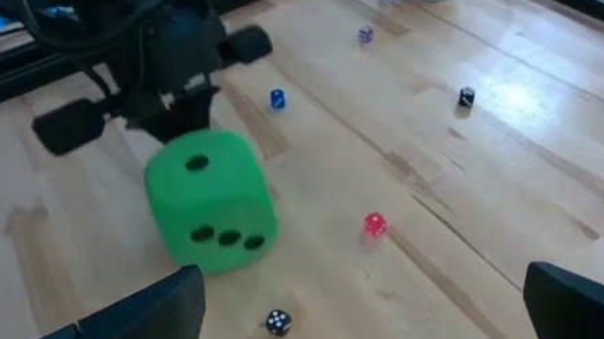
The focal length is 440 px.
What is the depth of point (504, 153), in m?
0.405
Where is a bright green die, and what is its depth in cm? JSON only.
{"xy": [212, 210], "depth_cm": 29.0}
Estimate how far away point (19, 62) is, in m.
0.531
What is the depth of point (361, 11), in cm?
57.6
